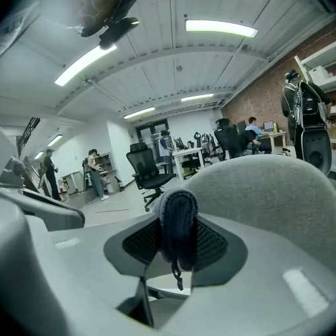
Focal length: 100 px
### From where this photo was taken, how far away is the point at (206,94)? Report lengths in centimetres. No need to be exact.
Approximately 274 centimetres.

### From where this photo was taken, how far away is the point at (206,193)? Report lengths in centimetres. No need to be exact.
Approximately 17 centimetres.

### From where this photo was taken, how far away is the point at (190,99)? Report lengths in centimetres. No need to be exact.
Approximately 362 centimetres.

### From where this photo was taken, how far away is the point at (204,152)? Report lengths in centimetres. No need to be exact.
Approximately 323 centimetres.

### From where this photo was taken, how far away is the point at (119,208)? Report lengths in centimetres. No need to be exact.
Approximately 183 centimetres.

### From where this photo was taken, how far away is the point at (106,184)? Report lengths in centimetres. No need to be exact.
Approximately 279 centimetres.

